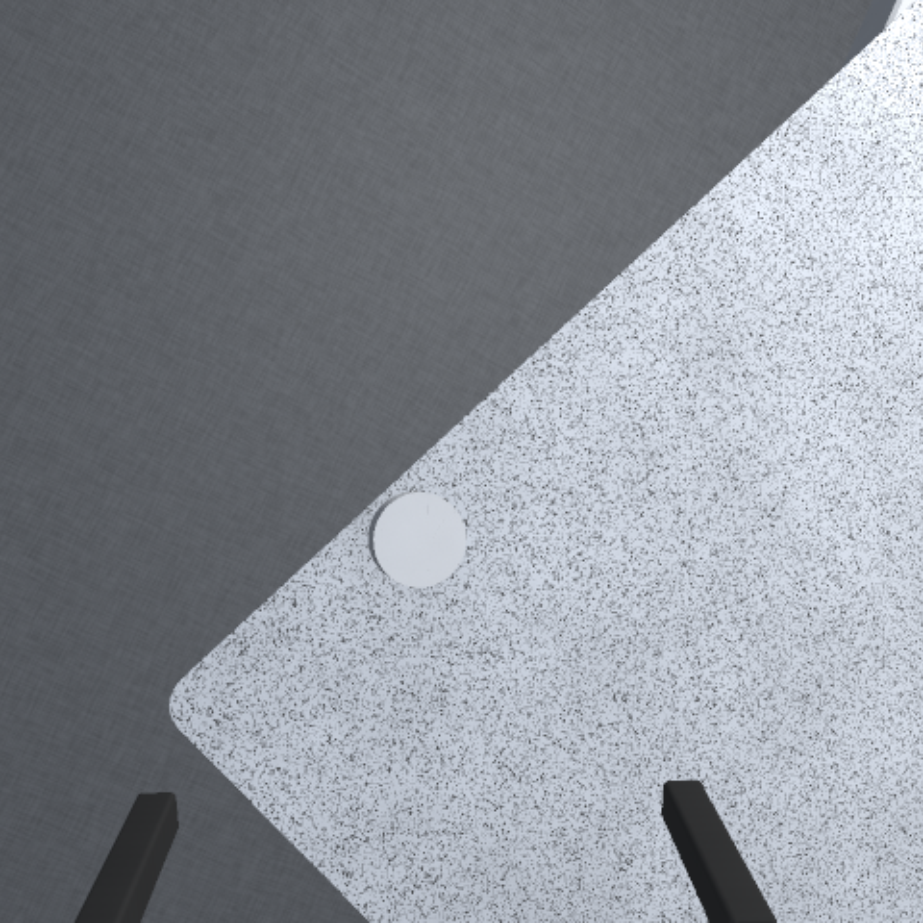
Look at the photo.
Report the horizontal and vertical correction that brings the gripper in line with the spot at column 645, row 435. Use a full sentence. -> The alignment correction needed for the spot at column 645, row 435 in the gripper frame is 106 mm right and 27 mm up.
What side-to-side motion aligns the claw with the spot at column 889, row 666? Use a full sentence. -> For the fingers to line up with the spot at column 889, row 666, the hand should shift 234 mm right.
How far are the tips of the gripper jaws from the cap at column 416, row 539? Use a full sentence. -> The gap between the jaw tips and the cap at column 416, row 539 is about 187 mm.
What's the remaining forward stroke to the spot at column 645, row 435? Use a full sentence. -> Looking down the gripper's axis, the fingertips are behind the spot at column 645, row 435 by 234 mm.
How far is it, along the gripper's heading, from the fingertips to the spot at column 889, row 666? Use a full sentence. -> The fingertips would come level with the spot at column 889, row 666 after a forward move of 234 mm.
